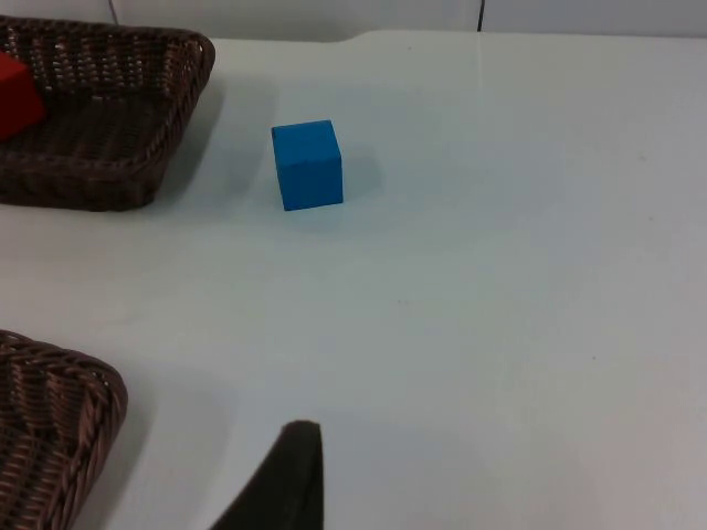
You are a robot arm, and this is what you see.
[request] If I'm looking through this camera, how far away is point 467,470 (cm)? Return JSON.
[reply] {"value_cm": 40.2}
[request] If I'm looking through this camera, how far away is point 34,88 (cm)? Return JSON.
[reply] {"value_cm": 57.8}
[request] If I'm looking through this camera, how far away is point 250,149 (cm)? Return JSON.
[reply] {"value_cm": 60.0}
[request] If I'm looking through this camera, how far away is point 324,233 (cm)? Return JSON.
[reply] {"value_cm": 53.2}
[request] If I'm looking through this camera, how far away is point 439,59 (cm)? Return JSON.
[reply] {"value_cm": 68.8}
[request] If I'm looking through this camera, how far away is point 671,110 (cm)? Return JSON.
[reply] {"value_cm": 62.9}
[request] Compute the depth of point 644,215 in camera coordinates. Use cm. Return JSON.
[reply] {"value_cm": 54.0}
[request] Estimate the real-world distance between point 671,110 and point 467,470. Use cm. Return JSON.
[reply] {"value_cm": 42.0}
